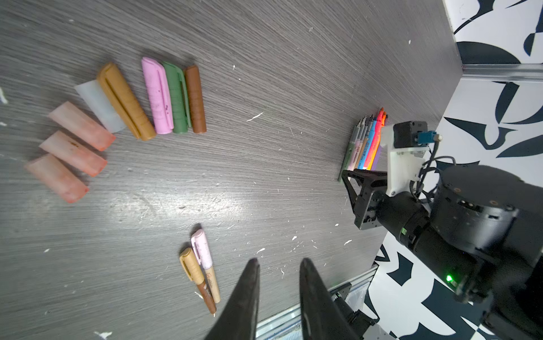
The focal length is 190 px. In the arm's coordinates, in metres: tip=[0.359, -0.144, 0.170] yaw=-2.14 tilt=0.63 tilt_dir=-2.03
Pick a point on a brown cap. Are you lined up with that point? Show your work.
Brown cap: pixel (191, 71)
Where the gripper would land if lowered vertically: (194, 164)
Gap right in the picture ≈ 0.009 m
Gap up in the picture ≈ 0.089 m
Picture right, in the arm's axes = (cos(yaw), sin(yaw)) = (cos(-2.14), sin(-2.14)) = (-0.539, -0.842)
Picture up, in the arm's axes = (-sin(yaw), cos(yaw)) = (0.842, -0.539)
Move = gap right * picture right + gap up * picture up = 0.009 * (-0.539, -0.842) + 0.089 * (0.842, -0.539) = (0.070, -0.056) m
Goal = tip + move = (0.359, -0.144) + (0.070, -0.056) = (0.429, -0.200) m
Length of the move = sqrt(0.070^2 + (-0.056)^2) = 0.090 m
Lined up (within 0.02 m)? 0.090 >= 0.02, so no
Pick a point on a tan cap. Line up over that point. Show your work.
Tan cap: pixel (189, 262)
Where the gripper would land if lowered vertically: (194, 164)
Gap right in the picture ≈ -0.028 m
Gap up in the picture ≈ -0.116 m
Picture right, in the arm's axes = (cos(yaw), sin(yaw)) = (cos(-2.14), sin(-2.14)) = (-0.539, -0.842)
Picture up, in the arm's axes = (-sin(yaw), cos(yaw)) = (0.842, -0.539)
Move = gap right * picture right + gap up * picture up = -0.028 * (-0.539, -0.842) + (-0.116) * (0.842, -0.539) = (-0.083, 0.086) m
Goal = tip + move = (0.359, -0.144) + (-0.083, 0.086) = (0.276, -0.058) m
Length of the move = sqrt((-0.083)^2 + 0.086^2) = 0.120 m
Lined up already (within 0.02 m)? 0.120 >= 0.02, so no
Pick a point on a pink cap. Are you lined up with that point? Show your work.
Pink cap: pixel (153, 70)
Where the gripper would land if lowered vertically: (194, 164)
Gap right in the picture ≈ -0.020 m
Gap up in the picture ≈ 0.089 m
Picture right, in the arm's axes = (cos(yaw), sin(yaw)) = (cos(-2.14), sin(-2.14)) = (-0.539, -0.842)
Picture up, in the arm's axes = (-sin(yaw), cos(yaw)) = (0.842, -0.539)
Move = gap right * picture right + gap up * picture up = -0.020 * (-0.539, -0.842) + 0.089 * (0.842, -0.539) = (0.086, -0.031) m
Goal = tip + move = (0.359, -0.144) + (0.086, -0.031) = (0.445, -0.175) m
Length of the move = sqrt(0.086^2 + (-0.031)^2) = 0.091 m
Lined up (within 0.02 m)? 0.091 >= 0.02, so no
